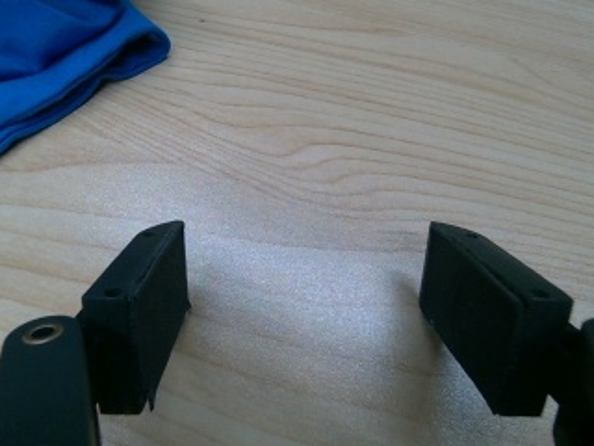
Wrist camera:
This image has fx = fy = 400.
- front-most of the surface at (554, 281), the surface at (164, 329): the surface at (164, 329)
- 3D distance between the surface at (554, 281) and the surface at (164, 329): 0.102 m
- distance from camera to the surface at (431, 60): 0.158 m
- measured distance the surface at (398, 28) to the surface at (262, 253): 0.116 m
